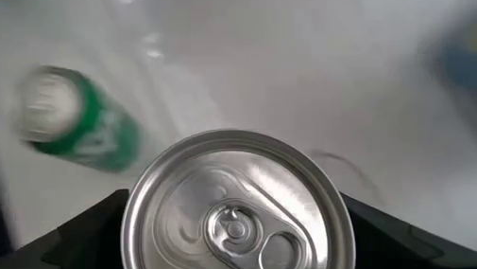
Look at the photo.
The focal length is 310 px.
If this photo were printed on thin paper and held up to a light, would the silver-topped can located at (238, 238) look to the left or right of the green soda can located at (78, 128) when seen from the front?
right

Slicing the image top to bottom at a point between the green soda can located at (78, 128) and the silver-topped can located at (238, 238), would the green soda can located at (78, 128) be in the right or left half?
left

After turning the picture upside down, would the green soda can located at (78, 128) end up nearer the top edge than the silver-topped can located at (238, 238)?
no

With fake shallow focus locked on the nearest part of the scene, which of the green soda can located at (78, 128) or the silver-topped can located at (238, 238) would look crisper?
the silver-topped can

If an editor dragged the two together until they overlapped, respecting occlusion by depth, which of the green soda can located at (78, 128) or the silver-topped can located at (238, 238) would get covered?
the green soda can

